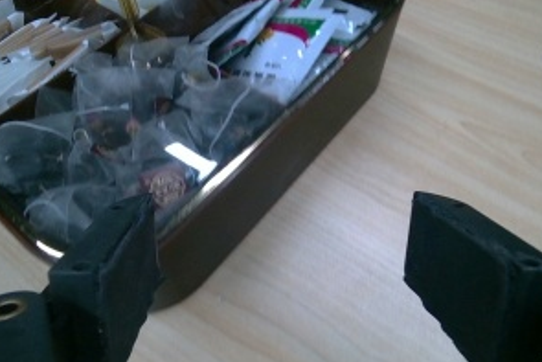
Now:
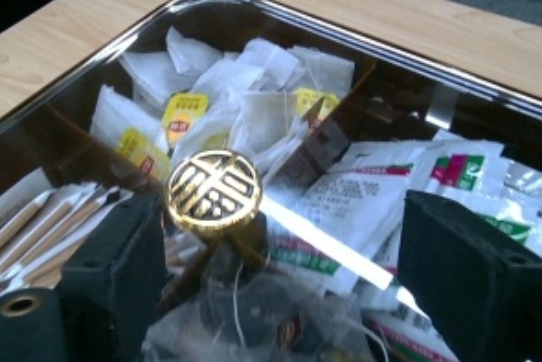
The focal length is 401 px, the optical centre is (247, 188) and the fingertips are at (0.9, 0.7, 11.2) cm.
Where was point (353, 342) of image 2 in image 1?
[199, 67]
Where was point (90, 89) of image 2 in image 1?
out of view
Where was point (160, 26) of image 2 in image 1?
out of view
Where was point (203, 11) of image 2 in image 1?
out of view
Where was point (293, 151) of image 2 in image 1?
out of view
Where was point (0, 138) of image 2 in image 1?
out of view
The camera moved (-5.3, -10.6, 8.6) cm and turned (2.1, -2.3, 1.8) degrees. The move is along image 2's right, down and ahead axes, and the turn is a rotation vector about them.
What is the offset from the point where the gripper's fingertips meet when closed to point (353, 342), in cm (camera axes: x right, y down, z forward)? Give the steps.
Match in image 1: (199, 67)
Lens distortion: small
With the camera's turn undone = (199, 67) rotated by (-2.1, 2.3, -1.8) degrees = (212, 85)
Shift in y = 85 − 342 = -257 px
Pixels from centre = 85 − 188 = -103 px
Depth = (focal length × move down − pixels from centre × move ahead) / shift = (401 × (-10.6) − (-103) × 8.6) / (-257) = (-4250.6 − (-885.8)) / (-257) = -3364.8 / (-257) = 13.1 cm
Right of the camera = (x − centre x) × depth / focal length = (353 − 247) × 13.1 / 401 = 3.5 cm
Down from the camera = (y − centre y) × depth / focal length = (342 − 188) × 13.1 / 401 = 5.0 cm
From the fingertips = (right, down, depth) − fingertips = (3.5, 5.0, 13.1) − (0.9, 0.7, 11.2) = (2.6, 4.3, 1.9) cm
Would the fingertips close on that exact spot? no
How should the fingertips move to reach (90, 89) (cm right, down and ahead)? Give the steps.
Match in image 1: out of view, so can't triangulate
Depth ≈ 21.9 cm
Right of the camera = (x − centre x) × depth / focal length = (90 − 247) × 21.9 / 401 = -8.6 cm
Down from the camera = (y − centre y) × depth / focal length = (89 − 188) × 21.9 / 401 = -5.4 cm
From the fingertips = (right, down, depth) − fingertips = (-8.6, -5.4, 21.9) − (0.9, 0.7, 11.2) = (-9.5, -6.1, 10.7) cm
Would the fingertips close on that exact spot? no
